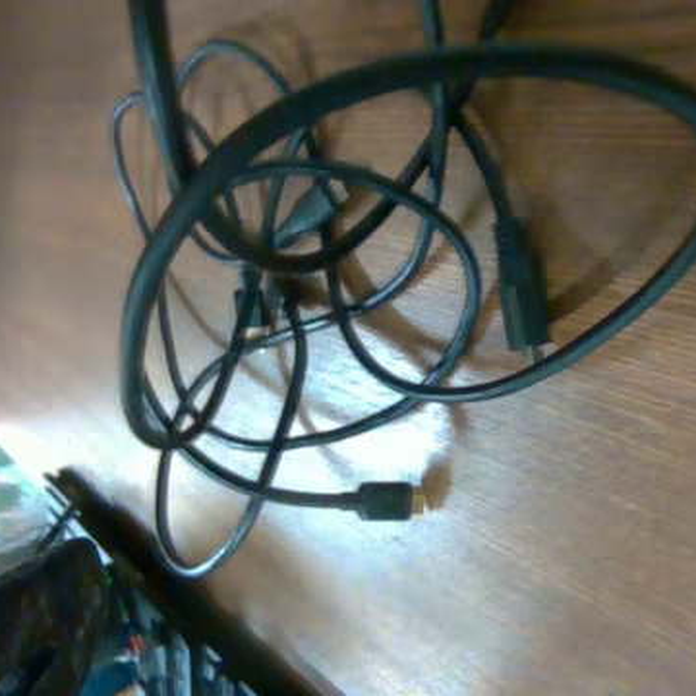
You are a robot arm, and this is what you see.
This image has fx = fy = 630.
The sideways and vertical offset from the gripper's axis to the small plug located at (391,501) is 0.012 metres left and 0.093 metres down.
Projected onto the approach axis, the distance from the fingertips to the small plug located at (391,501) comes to 0.135 metres.
